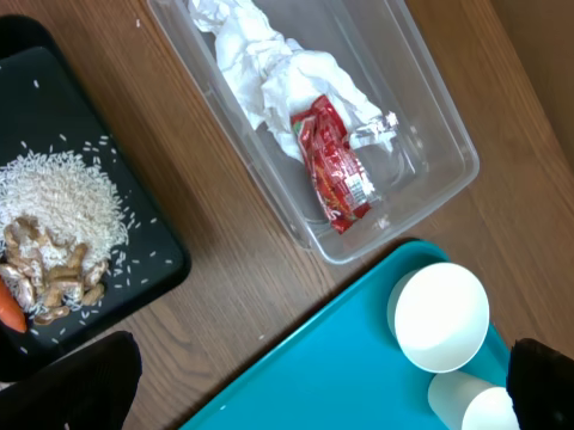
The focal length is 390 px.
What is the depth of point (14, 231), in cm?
34.4
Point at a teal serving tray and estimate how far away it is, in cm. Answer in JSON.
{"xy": [336, 380], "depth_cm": 43.9}
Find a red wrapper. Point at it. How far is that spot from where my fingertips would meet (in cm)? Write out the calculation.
Where the fingertips would meet: pixel (321, 353), depth ≈ 9.5 cm
Red wrapper: pixel (343, 186), depth ≈ 41.1 cm
Forward = object depth - fingertip depth = 41.1 - 9.5 = 31.6 cm
Right of the fingertips ≈ 2.0 cm
Down from the fingertips ≈ -6.5 cm
Straight-line distance = sqrt(forward^2 + right^2 + down^2) = sqrt(31.6^2 + 2.0^2 + (-6.5)^2) = 32.3 cm
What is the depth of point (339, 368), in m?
0.440
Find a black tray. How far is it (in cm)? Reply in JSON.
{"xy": [41, 111], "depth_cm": 35.7}
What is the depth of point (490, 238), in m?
0.507
